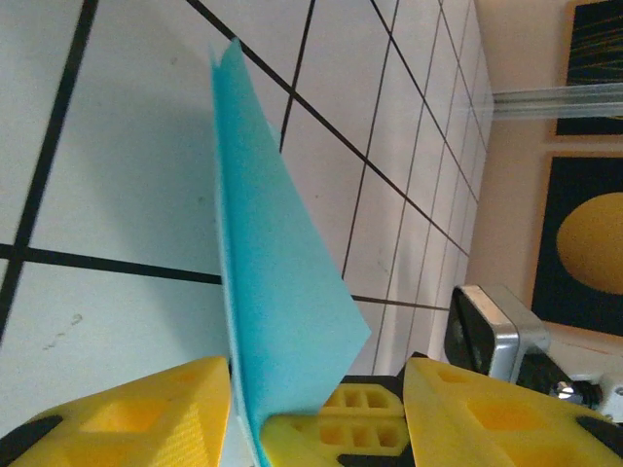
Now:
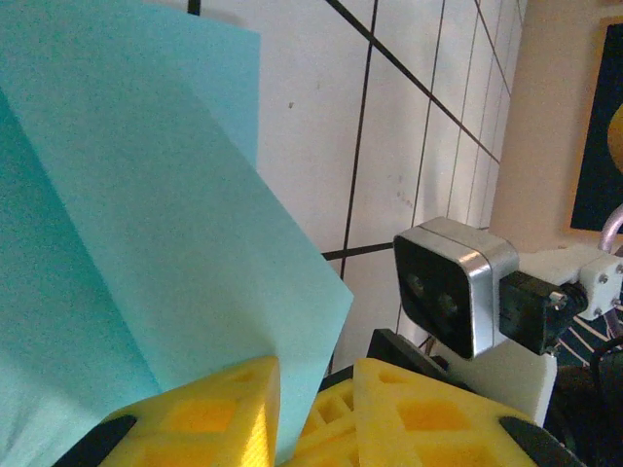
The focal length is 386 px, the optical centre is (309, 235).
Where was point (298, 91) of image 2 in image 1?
[320, 188]
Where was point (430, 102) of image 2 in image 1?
[405, 202]
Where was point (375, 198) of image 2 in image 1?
[361, 262]
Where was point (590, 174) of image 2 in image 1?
[545, 271]
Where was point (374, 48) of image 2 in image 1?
[366, 166]
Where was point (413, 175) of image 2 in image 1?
[390, 251]
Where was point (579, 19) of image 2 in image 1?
[530, 149]
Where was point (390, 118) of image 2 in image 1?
[375, 209]
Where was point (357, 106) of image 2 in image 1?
[353, 199]
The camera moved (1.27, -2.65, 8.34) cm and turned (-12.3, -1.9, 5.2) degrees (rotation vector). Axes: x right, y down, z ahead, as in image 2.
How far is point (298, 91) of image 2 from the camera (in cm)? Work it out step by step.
Match in image 1: (320, 188)
Lens distortion: small
Without the rotation = (320, 188) rotated by (12.3, 1.9, -5.2) degrees = (325, 99)
Shift in x = 325 − 298 = 27 px
Pixels from centre = 325 − 309 = 16 px
Depth = (focal length × move right − pixels from centre × move ahead) ÷ shift = (386 × 1.27 − 16 × 8.34) ÷ 27 = (490.22 − 133.44) ÷ 27 = 356.78 ÷ 27 = 13.2 cm
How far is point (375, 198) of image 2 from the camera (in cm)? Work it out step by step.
Match in image 1: (361, 262)
Lens distortion: small
Without the rotation = (361, 262) rotated by (12.3, 1.9, -5.2) degrees = (373, 173)
Shift in y = 173 − 198 = -25 px
Pixels from centre = 173 − 235 = -62 px
Depth = (focal length × move down − pixels from centre × move ahead) ÷ shift = (386 × (-2.65) − (-62) × 8.34) ÷ (-25) = (-1022.9 − (-517.08)) ÷ (-25) = -505.82 ÷ (-25) = 20.2 cm
